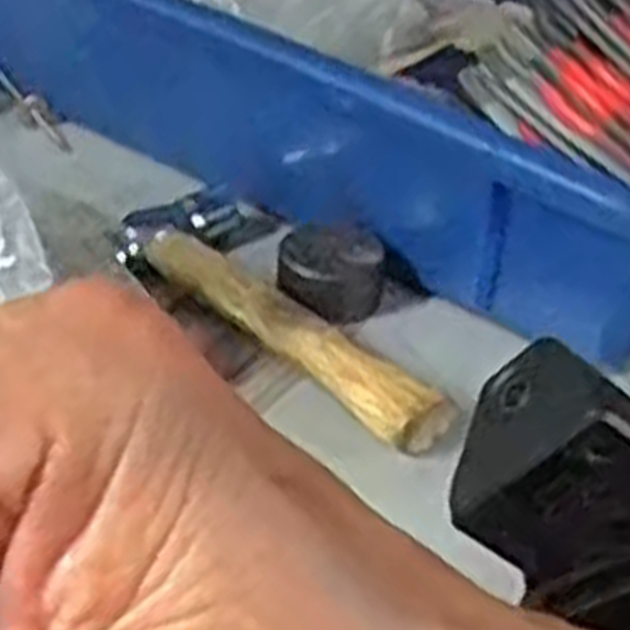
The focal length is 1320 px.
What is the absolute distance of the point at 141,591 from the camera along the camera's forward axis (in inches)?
5.19

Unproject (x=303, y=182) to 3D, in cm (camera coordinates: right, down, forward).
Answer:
(-0.5, -5.2, 52.3)

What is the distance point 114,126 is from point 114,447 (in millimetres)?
455

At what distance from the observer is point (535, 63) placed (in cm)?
50.6

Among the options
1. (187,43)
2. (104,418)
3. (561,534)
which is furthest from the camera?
(187,43)

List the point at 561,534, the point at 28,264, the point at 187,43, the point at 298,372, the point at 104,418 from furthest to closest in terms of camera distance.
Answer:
the point at 187,43 > the point at 298,372 > the point at 28,264 > the point at 561,534 > the point at 104,418

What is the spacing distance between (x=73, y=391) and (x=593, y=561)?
9.9cm

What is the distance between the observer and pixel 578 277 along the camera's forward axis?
1.455ft

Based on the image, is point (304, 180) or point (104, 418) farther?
point (304, 180)

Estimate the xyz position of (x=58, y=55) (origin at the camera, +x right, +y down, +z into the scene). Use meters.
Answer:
(-0.108, -0.109, 0.564)

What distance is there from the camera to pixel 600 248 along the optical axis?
430 mm

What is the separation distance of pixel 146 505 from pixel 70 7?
0.438 meters

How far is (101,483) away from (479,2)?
0.603 m

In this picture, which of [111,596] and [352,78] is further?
[352,78]

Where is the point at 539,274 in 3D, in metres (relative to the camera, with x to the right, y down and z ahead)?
(0.076, -0.014, 0.450)

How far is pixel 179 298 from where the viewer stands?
0.476 metres

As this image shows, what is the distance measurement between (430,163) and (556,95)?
74 millimetres

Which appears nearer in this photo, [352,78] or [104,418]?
[104,418]

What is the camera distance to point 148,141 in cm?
56.5

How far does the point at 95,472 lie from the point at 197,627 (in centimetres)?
1.9

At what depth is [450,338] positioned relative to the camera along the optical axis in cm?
45.7

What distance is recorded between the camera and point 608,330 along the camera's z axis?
456mm

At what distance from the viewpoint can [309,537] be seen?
13.6cm
